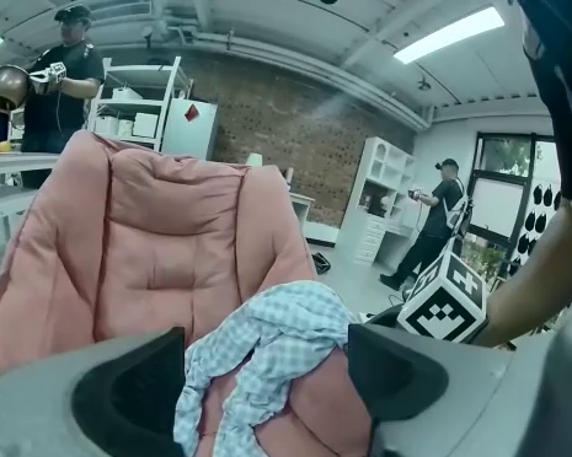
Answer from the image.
- What depth does the camera see the garment at (274, 335) at? No need to be exact.
- about 1ft
- Any idea how far the spot at (182, 140) is from the garment at (274, 335)? No need to be exact.
- about 7ft
- If I drew a straight line from the spot at (273, 259) to the spot at (396, 225), how long would it be? No need to be exact.
- about 9ft
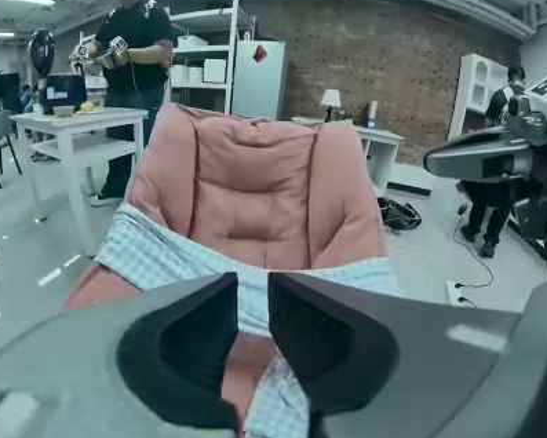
- What depth does the camera see the spot at (299, 168) at? No need to be exact.
- about 2ft
- Any idea how far the spot at (207, 4) is from the garment at (163, 254)? No need to be exact.
- about 9ft
- If I drew a straight line from the spot at (179, 99) to the spot at (357, 103), how long would it be? No need to be exact.
- about 8ft
